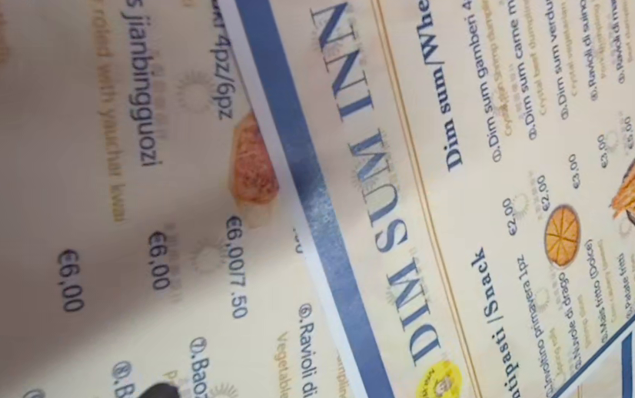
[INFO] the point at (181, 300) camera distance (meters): 0.139
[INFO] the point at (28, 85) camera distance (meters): 0.116
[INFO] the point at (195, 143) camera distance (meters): 0.132
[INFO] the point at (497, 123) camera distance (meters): 0.166
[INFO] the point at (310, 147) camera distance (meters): 0.142
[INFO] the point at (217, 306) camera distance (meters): 0.143
